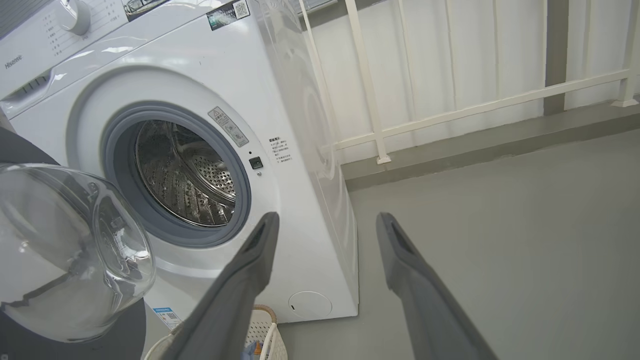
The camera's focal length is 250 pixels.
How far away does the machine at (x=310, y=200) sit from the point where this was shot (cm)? 45.4 cm
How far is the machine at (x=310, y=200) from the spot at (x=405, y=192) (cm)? 69.3 cm
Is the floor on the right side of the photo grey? Yes, it is grey.
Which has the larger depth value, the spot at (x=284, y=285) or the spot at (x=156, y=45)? the spot at (x=284, y=285)
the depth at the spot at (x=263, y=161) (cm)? 45.1 cm
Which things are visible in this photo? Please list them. Washing machine, railing, basket, floor, gripper jaws
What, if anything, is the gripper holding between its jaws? The gripper is not holding anything between its jaws.
